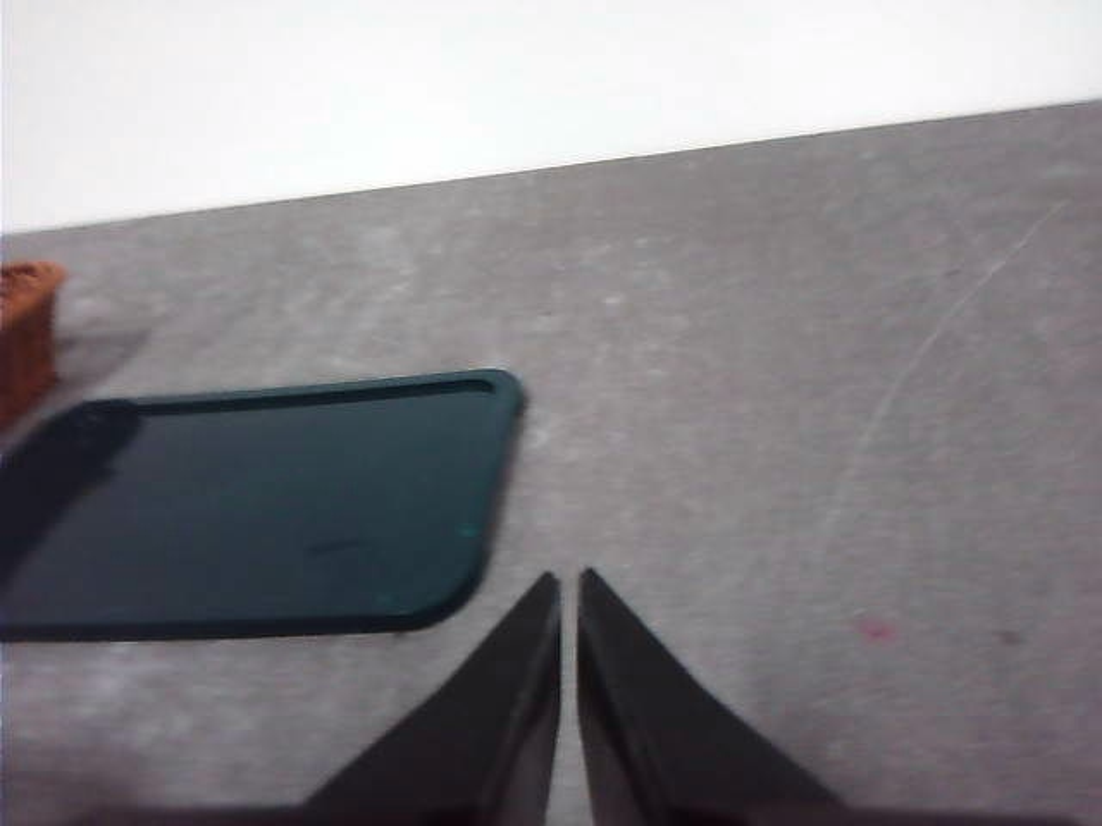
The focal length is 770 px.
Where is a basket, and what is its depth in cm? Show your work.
Position in the image: (26, 327)
Edges: (33, 262), (33, 408)
Span in the image = 408 - 262 = 146 px
Real span ~ 8.8 cm
Depth = focal length * real span / span in the image = 770 * 8.8 / 146 = 46.4 cm
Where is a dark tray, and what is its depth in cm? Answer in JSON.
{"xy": [257, 515], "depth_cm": 34.1}
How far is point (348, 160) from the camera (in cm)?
69.7
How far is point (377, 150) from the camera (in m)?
0.689
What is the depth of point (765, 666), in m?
0.242
